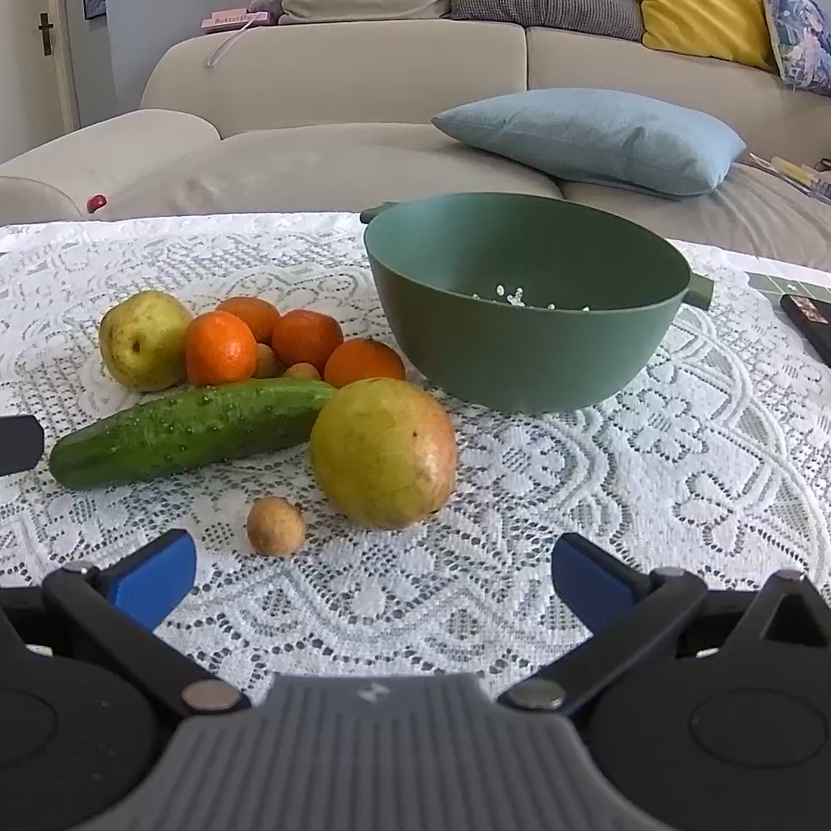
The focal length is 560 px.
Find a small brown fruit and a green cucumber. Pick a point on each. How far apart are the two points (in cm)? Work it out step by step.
Small brown fruit: at (275, 526), depth ≈ 22.6 cm
Green cucumber: at (196, 430), depth ≈ 26.0 cm
Gap in the image plane ≈ 5.9 cm
Depth gap = 26.0 - 22.6 = 3.4 cm
Distance = √(gap in the image plane² + depth gap²) = √(5.9² + 3.4²) = 6.8 cm
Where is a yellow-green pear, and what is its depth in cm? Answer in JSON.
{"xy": [144, 340], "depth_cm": 30.1}
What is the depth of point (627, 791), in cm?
3.9
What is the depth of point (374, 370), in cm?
29.9
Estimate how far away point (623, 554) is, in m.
0.228
